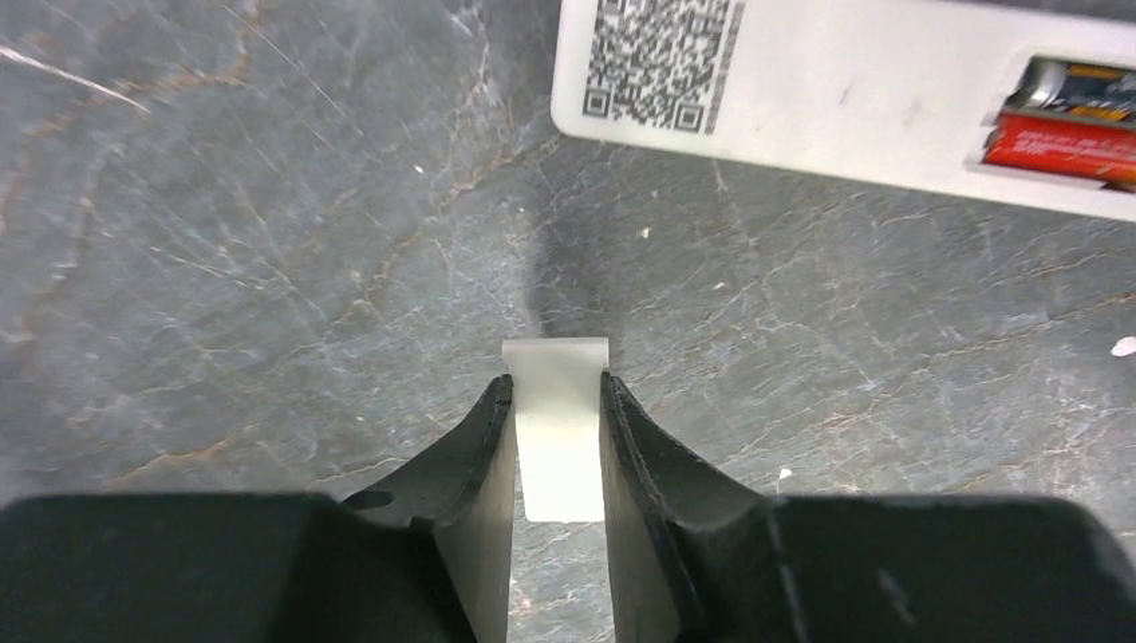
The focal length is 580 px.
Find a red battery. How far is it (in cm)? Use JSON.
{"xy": [1050, 146], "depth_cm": 11.8}
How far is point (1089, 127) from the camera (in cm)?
11.7
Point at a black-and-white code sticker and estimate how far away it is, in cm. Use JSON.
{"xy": [665, 40], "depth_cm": 11.5}
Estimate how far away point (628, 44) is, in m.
0.116
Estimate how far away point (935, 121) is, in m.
0.118
